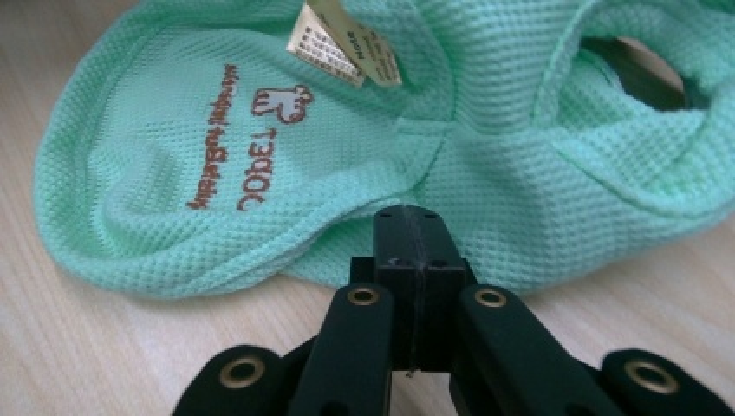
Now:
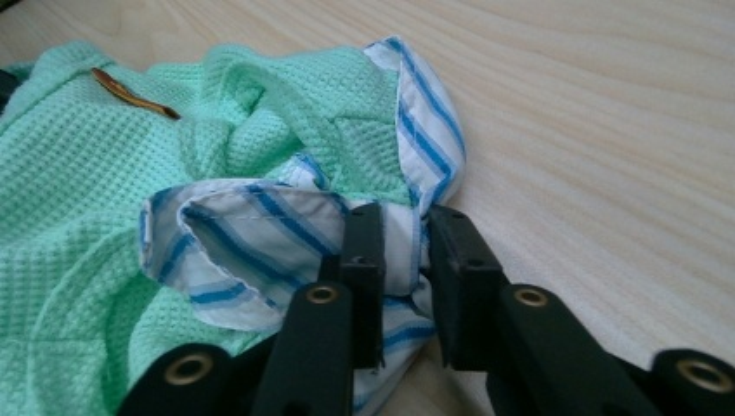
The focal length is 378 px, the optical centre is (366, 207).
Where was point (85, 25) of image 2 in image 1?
out of view
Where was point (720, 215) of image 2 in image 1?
out of view
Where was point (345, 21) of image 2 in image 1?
out of view
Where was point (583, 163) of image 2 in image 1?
out of view
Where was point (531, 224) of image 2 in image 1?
out of view
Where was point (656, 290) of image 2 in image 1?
out of view
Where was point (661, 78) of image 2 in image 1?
out of view
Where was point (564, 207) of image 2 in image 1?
out of view
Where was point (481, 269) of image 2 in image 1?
on the gripper
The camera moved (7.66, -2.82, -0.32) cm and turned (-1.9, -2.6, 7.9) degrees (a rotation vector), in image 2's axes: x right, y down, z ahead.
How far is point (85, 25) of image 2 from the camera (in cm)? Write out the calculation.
In image 1: out of view, so can't triangulate
Estimated depth ≈ 21.3 cm
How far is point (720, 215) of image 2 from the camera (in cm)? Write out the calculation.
In image 1: out of view, so can't triangulate
Estimated depth ≈ 10.8 cm
